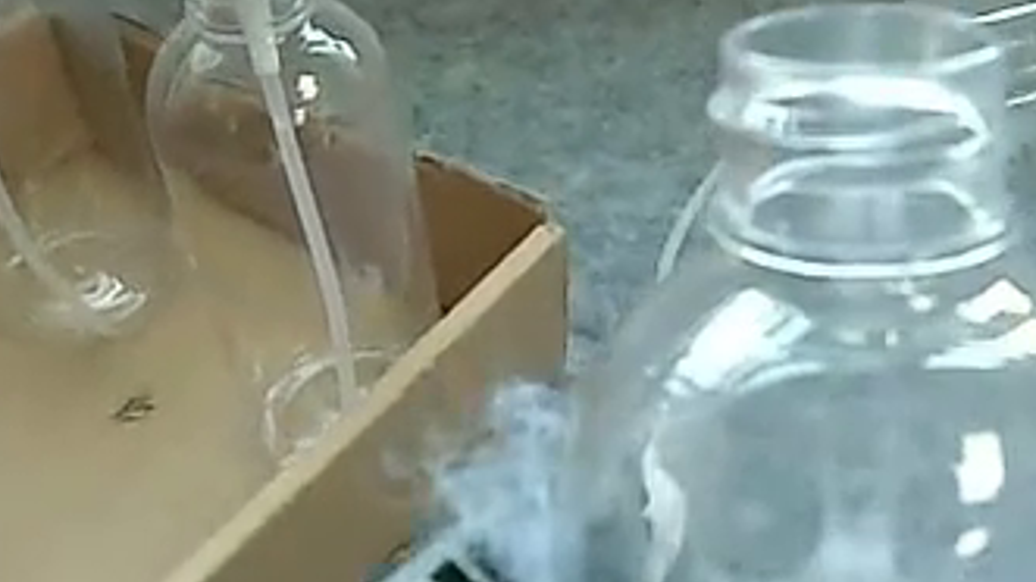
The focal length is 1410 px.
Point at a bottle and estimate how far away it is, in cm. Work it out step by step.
Pixel: (276, 114)
Opposite edges: (150, 90), (365, 25)
Size in pixels = √((365 − 150)² + (90 − 25)²) = 225 px
Real size ≈ 3.7 cm
Depth = focal length × real size ÷ size in pixels = 1410 × 3.7 ÷ 225 = 23.2 cm
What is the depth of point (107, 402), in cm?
30.4
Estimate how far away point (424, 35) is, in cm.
42.1
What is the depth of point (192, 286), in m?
0.33
